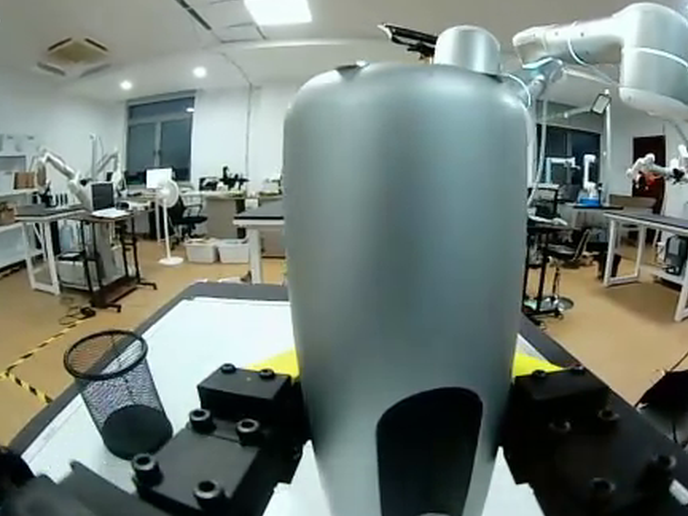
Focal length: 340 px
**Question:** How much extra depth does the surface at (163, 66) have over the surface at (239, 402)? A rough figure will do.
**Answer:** Depth-wise, the surface at (163, 66) exceeds the surface at (239, 402) by 3.6 metres.

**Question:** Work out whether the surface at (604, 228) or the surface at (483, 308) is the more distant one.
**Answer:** Of the pair the surface at (604, 228) and the surface at (483, 308), the one farther out is the surface at (604, 228).

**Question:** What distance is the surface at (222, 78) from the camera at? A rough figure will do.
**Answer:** The surface at (222, 78) is at a depth of 4.5 metres.

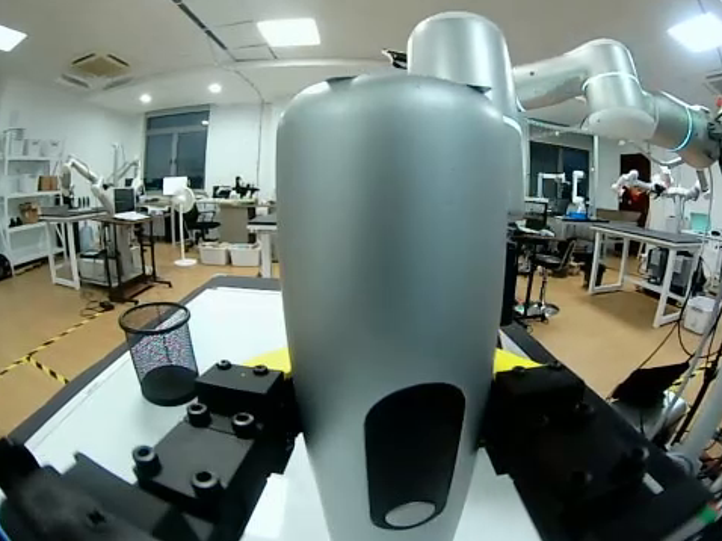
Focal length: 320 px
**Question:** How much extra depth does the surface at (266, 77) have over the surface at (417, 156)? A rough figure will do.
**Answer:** Depth-wise, the surface at (266, 77) exceeds the surface at (417, 156) by 3.7 metres.

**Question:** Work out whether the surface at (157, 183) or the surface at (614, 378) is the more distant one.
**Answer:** Of the pair the surface at (157, 183) and the surface at (614, 378), the one farther out is the surface at (157, 183).

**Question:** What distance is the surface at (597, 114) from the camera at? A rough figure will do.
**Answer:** The surface at (597, 114) is at a depth of 0.4 metres.

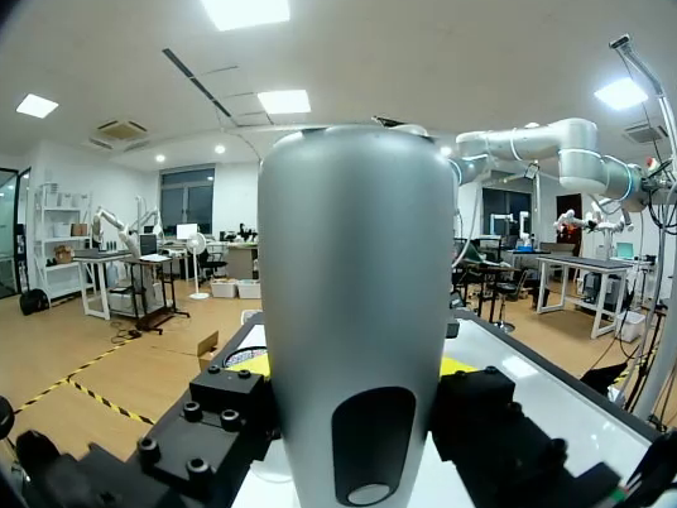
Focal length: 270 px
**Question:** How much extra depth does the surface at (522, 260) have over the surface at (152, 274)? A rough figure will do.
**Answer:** Depth-wise, the surface at (522, 260) exceeds the surface at (152, 274) by 1.1 metres.

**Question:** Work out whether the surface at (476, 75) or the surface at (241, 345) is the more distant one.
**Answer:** Of the pair the surface at (476, 75) and the surface at (241, 345), the one farther out is the surface at (476, 75).

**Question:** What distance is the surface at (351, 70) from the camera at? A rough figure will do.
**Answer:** The surface at (351, 70) is at a depth of 2.2 metres.

